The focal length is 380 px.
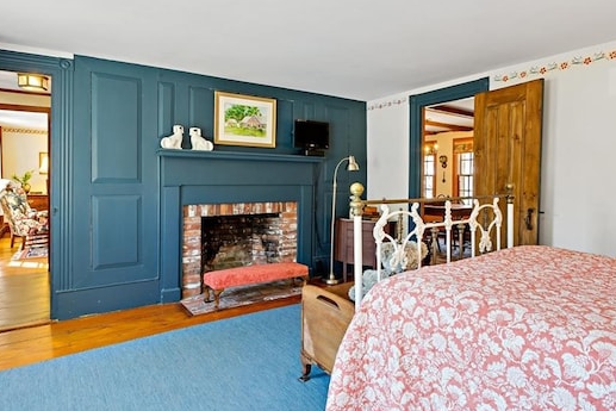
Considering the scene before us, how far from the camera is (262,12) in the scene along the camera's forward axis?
2.34 m

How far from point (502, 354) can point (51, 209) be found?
343 centimetres

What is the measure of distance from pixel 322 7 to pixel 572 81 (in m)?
2.20

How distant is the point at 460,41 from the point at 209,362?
2879 mm

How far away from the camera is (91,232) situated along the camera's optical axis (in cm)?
335

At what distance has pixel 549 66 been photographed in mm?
3174

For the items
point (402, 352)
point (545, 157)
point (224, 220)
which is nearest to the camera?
point (402, 352)

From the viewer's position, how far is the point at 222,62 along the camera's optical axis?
339cm

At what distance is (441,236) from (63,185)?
5.44 m

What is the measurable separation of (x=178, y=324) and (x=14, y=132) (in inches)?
298

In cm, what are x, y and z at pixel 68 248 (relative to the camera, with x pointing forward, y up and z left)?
(325, -36, 204)

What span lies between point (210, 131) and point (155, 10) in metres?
1.63

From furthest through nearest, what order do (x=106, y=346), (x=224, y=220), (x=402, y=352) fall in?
(x=224, y=220) → (x=106, y=346) → (x=402, y=352)

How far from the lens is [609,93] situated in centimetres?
285

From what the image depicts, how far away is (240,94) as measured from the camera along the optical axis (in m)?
3.99

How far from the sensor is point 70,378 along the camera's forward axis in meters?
2.29

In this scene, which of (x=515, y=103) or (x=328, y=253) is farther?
(x=328, y=253)

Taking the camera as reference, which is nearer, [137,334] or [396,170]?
[137,334]

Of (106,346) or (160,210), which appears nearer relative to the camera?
(106,346)

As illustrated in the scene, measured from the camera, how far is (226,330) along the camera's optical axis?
9.85 ft

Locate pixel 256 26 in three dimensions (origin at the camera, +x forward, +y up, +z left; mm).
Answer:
(2570, 1227, 352)

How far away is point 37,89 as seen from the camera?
3950 millimetres

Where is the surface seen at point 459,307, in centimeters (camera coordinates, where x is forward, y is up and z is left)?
(137, -36, -54)
